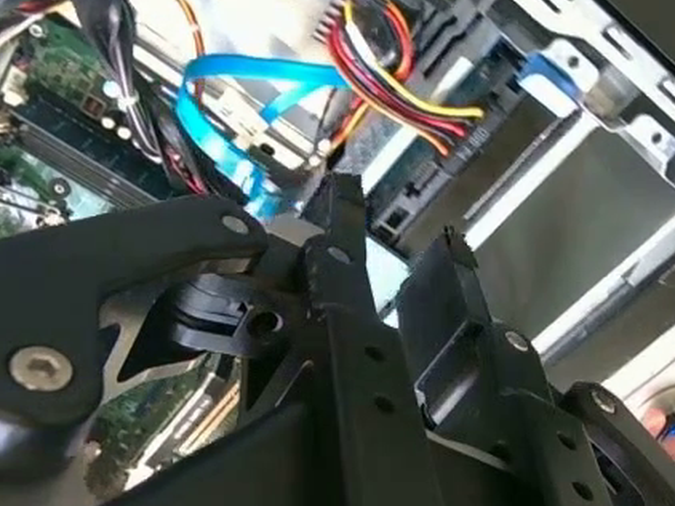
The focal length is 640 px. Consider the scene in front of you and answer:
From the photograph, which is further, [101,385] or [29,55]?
[29,55]

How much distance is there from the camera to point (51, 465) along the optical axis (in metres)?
0.07

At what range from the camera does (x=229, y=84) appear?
0.34m

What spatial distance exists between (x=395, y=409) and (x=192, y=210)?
49 mm

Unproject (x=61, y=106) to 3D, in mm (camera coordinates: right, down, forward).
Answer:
(-141, -75, 329)

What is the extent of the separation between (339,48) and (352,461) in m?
0.15

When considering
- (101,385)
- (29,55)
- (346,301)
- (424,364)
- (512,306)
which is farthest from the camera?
(29,55)

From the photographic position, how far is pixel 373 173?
0.680 ft

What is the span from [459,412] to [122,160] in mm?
266

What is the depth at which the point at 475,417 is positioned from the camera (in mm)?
107

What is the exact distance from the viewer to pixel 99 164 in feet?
1.06

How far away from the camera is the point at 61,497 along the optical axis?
6.5 cm

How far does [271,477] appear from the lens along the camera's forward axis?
2.78 inches

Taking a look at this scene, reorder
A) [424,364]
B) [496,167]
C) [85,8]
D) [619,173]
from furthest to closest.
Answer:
[619,173]
[85,8]
[496,167]
[424,364]

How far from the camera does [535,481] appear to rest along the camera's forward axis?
0.270 ft

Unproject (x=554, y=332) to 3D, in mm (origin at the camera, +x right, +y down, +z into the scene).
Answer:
(73, 27, 212)

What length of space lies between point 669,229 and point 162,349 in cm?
15.9

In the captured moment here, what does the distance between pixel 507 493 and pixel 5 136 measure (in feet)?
1.07

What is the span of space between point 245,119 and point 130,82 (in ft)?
0.18

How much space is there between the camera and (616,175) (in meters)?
0.26

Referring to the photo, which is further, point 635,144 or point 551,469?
point 635,144

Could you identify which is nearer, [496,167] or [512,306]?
[496,167]

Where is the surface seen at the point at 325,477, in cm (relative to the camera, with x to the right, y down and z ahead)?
(-0.1, 2.6, 7.1)
